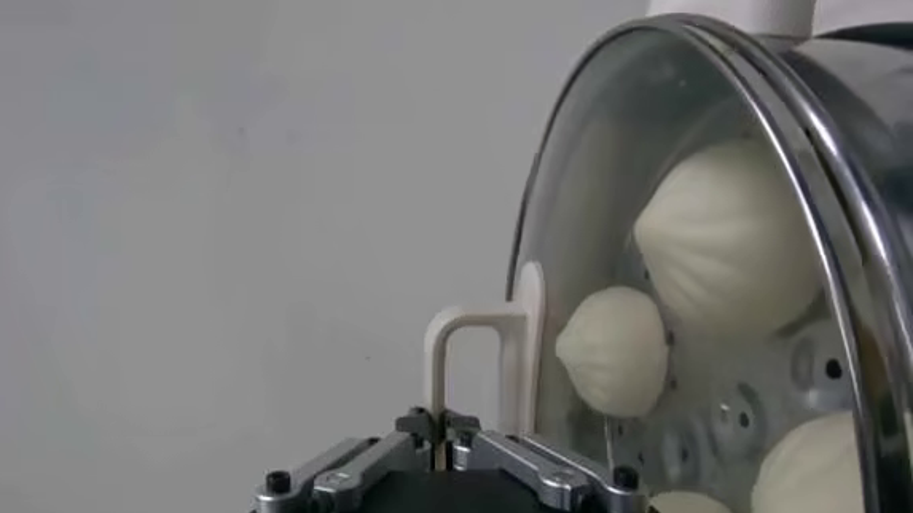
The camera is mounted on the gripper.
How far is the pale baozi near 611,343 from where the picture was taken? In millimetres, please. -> about 290 millimeters
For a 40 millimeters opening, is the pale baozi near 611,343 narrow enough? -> no
